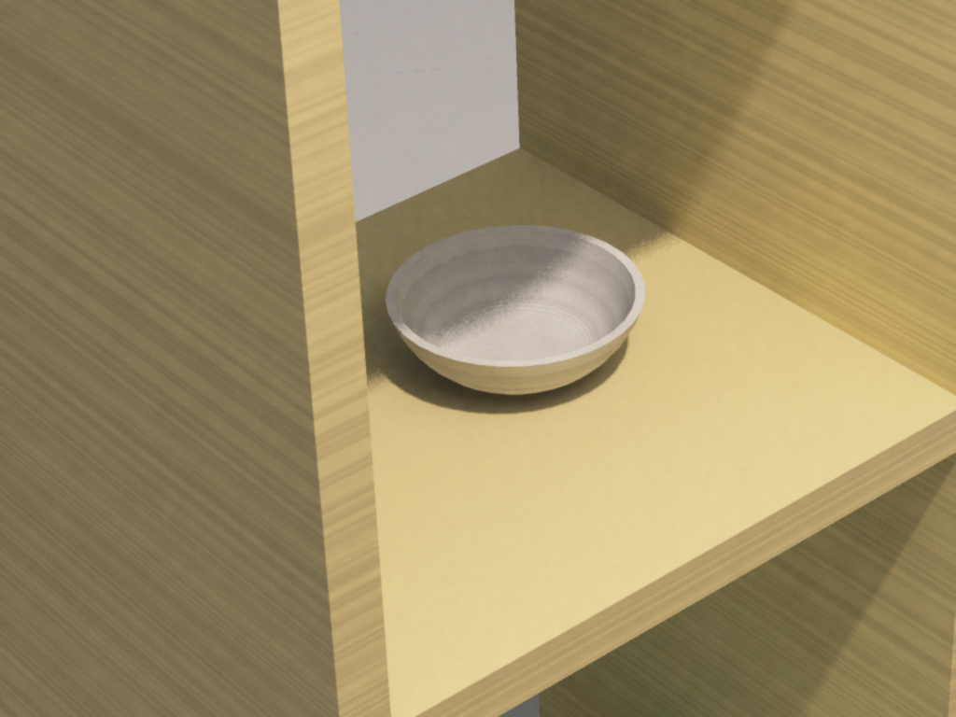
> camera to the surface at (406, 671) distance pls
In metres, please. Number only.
0.796
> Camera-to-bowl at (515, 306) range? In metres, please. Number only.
0.934
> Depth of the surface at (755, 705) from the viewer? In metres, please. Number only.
1.047
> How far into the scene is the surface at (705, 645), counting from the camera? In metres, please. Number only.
1.058
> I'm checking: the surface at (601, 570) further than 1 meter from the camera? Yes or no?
no
